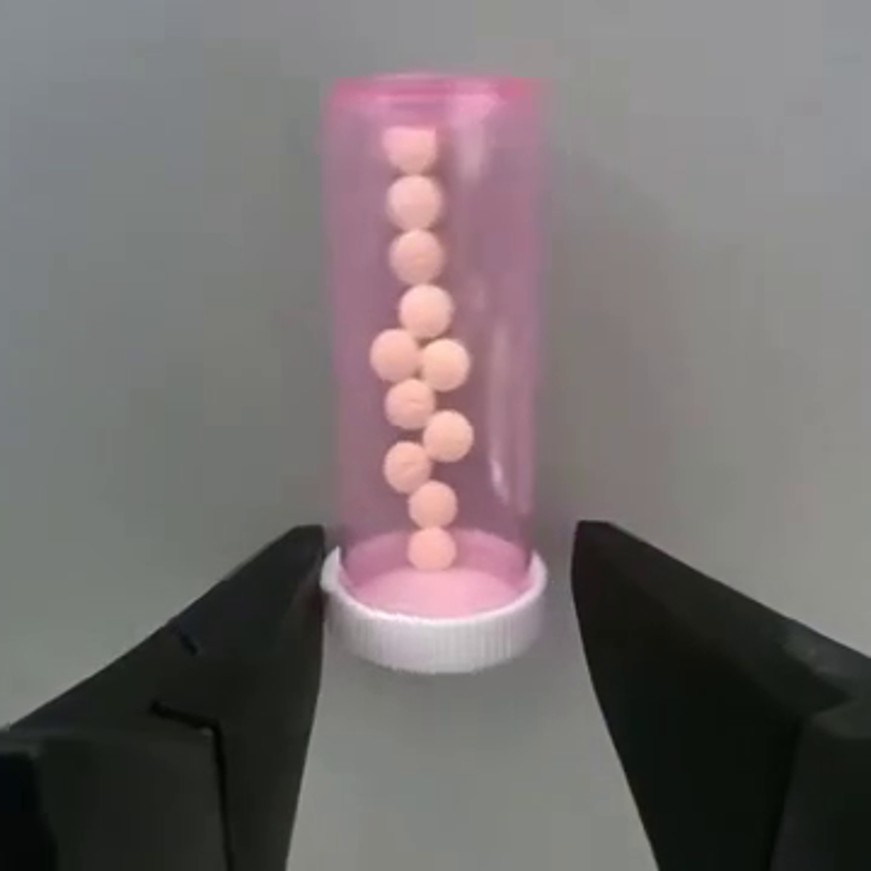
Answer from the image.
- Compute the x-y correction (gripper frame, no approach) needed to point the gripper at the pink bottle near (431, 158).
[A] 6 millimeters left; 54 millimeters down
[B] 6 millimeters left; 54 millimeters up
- B
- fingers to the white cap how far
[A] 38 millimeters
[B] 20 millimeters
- B
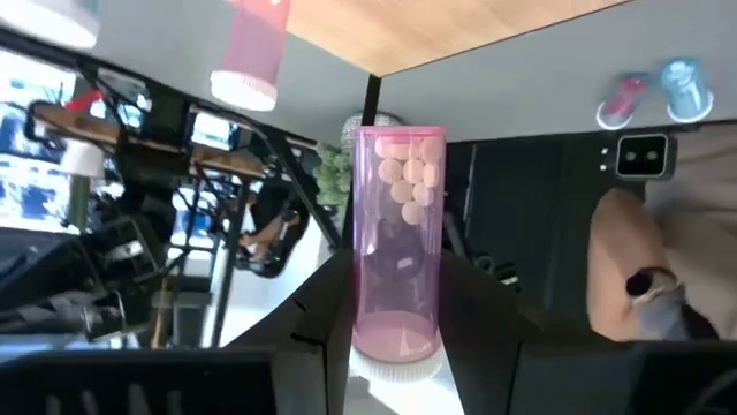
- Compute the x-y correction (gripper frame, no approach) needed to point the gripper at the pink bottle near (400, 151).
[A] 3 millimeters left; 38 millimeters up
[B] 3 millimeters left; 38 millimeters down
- A
